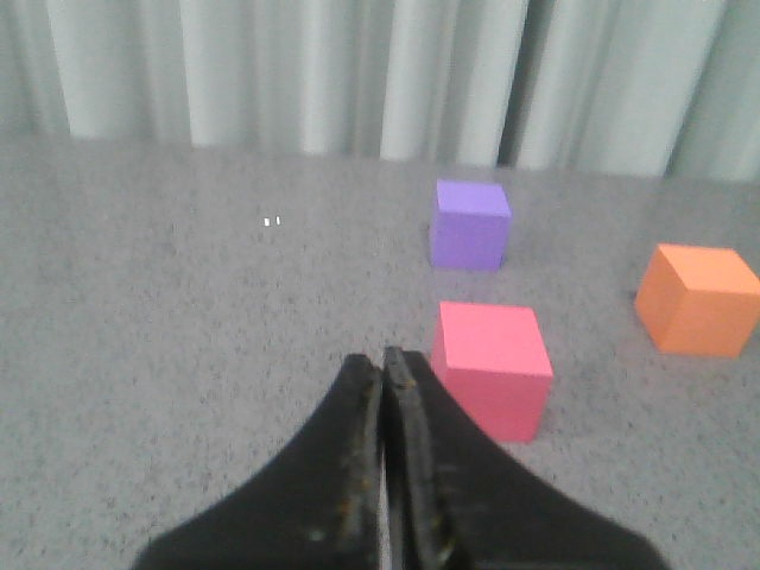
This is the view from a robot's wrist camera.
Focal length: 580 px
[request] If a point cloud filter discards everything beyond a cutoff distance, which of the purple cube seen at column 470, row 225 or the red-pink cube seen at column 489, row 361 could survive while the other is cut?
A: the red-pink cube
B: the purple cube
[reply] A: the red-pink cube
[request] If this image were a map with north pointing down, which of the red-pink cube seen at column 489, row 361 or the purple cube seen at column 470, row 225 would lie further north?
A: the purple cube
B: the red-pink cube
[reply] B: the red-pink cube
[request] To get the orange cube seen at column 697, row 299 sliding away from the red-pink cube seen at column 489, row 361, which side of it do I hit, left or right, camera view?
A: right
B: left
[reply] B: left
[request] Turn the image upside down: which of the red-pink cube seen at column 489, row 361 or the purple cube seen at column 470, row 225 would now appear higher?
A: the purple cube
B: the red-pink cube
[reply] B: the red-pink cube
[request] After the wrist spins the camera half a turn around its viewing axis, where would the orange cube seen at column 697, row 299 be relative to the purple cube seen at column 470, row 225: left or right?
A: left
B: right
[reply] A: left
